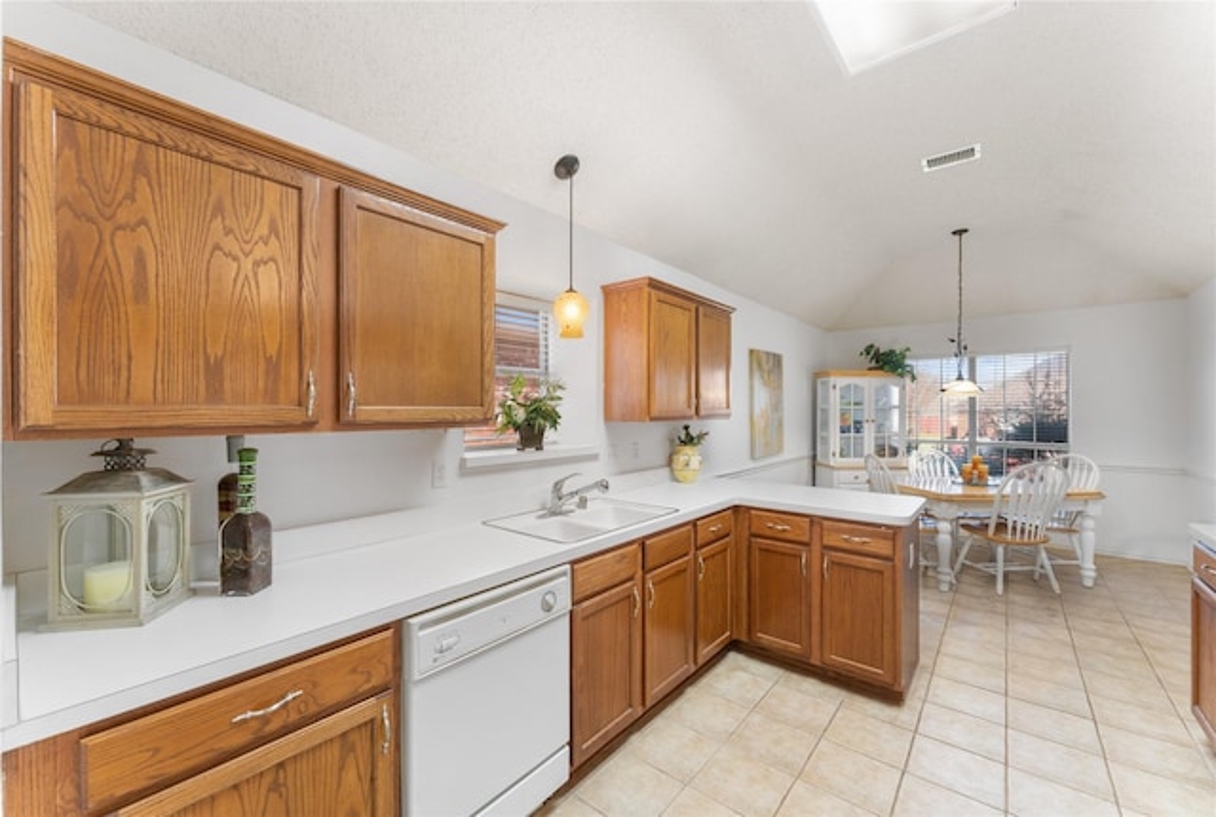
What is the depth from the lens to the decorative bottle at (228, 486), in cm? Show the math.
Edges: (233, 435), (220, 527)
Physical size parallel to the image plane ≈ 26.4 cm
Size in pixels = sqrt((233 - 220)^2 + (527 - 435)^2) = 93 px
Focal length ≈ 510 px
Distance from the camera = focal length * physical size / size in pixels = 510 * 26.4 / 93 = 144.8 cm
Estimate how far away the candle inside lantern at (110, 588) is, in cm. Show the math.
Edges: (107, 562), (107, 610)
Physical size parallel to the image plane ≈ 11.0 cm
Size in pixels = 610 - 562 = 48 px
Distance from the camera = focal length * physical size / size in pixels = 510 * 11.0 / 48 = 116.9 cm
